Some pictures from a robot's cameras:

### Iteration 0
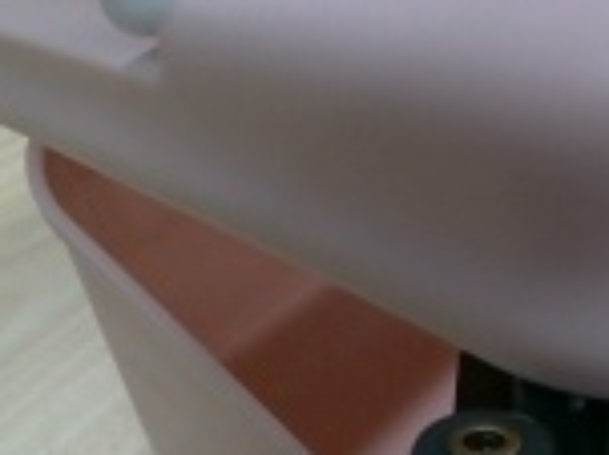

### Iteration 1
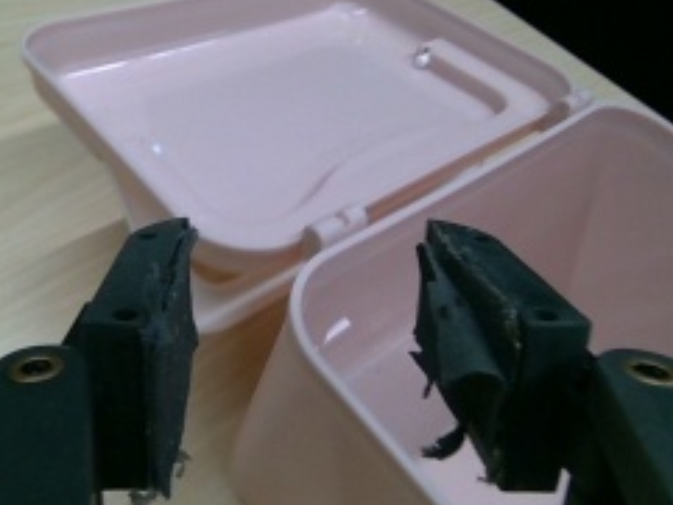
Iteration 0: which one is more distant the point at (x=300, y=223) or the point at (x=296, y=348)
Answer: the point at (x=296, y=348)
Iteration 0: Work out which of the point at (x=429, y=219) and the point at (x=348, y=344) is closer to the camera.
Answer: the point at (x=429, y=219)
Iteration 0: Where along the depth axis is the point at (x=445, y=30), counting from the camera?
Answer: about 7.1 centimeters
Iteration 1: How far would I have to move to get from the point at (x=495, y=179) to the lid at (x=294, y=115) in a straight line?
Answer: about 9.2 centimeters
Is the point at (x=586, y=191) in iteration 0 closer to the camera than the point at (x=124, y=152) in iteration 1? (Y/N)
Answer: Y
